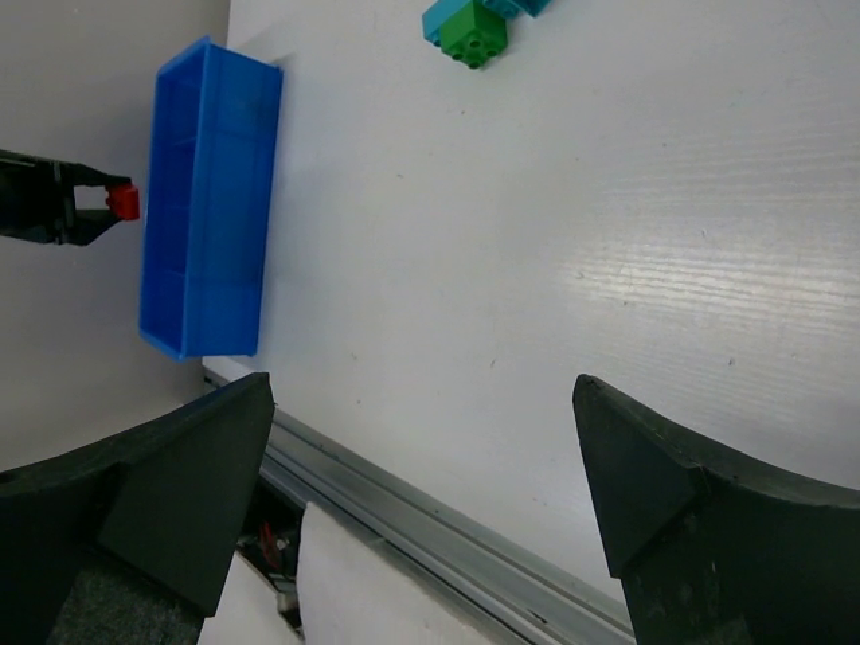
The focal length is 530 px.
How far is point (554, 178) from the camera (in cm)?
31.6
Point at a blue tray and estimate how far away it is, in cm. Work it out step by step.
Position in the image: (217, 94)
Endpoints: (193, 356), (222, 49)
Size in the image = √((222 − 193)² + (356 − 49)²) = 308 px
True size ≈ 32.5 cm
Distance = focal length × true size / size in the image = 530 × 32.5 / 308 = 55.9 cm
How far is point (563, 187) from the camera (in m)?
0.310
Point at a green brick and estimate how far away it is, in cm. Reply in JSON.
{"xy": [473, 34], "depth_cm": 33.2}
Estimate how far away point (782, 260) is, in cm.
22.5
